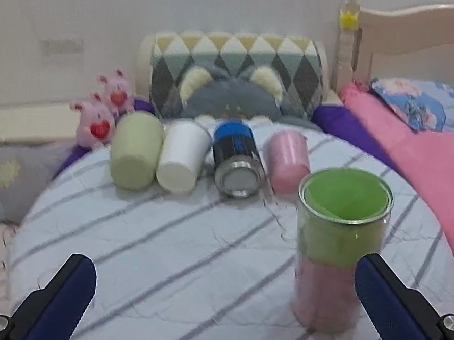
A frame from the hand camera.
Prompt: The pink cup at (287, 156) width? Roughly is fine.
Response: 55 mm

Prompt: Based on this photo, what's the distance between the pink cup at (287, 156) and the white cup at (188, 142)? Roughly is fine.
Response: 131 mm

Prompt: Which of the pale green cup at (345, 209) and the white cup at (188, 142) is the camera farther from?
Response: the white cup

